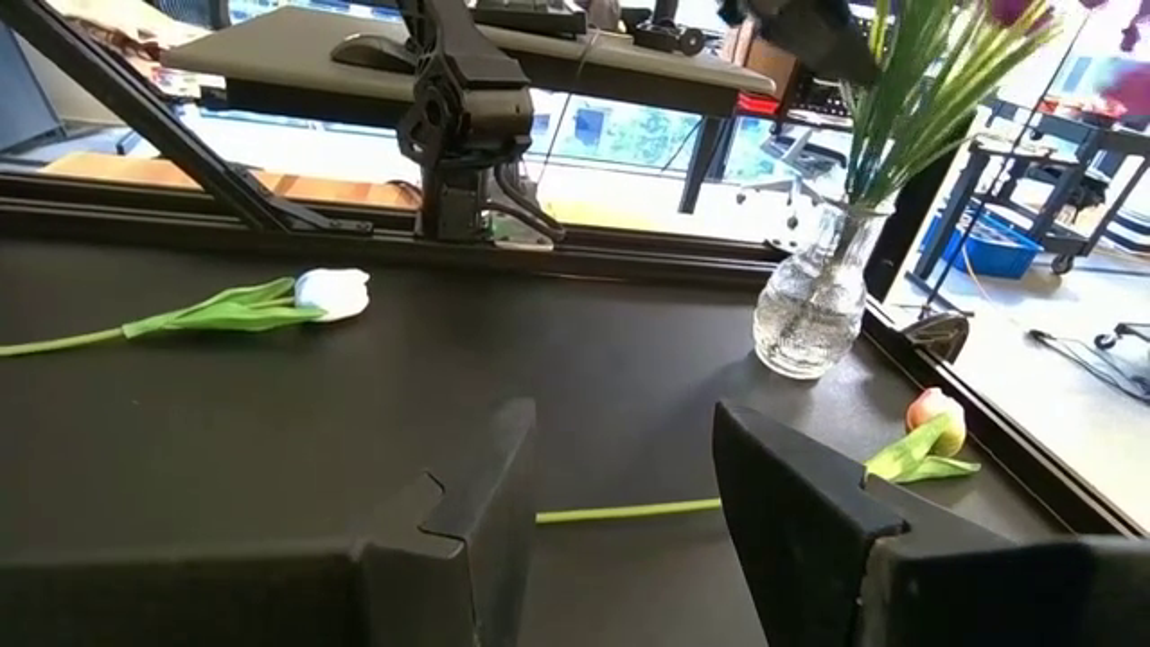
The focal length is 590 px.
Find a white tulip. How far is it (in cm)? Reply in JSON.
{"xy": [329, 288], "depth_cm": 38.0}
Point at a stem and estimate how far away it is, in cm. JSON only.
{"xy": [114, 333], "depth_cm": 33.8}
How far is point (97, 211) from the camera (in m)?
0.44
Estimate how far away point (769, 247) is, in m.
0.61
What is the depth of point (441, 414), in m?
0.34
